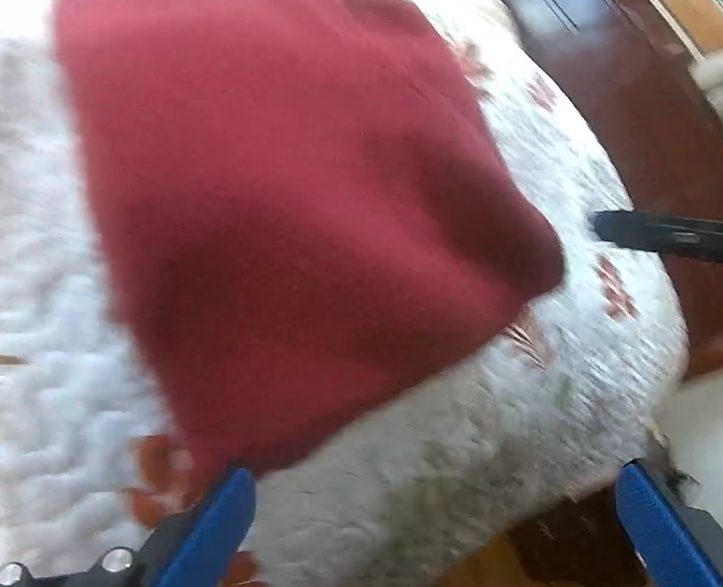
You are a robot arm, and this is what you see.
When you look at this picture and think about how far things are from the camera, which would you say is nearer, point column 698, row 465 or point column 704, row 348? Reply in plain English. I'd say point column 704, row 348.
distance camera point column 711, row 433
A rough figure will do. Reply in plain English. The camera is 0.91 meters from point column 711, row 433.
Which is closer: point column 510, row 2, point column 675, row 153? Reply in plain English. That's point column 675, row 153.
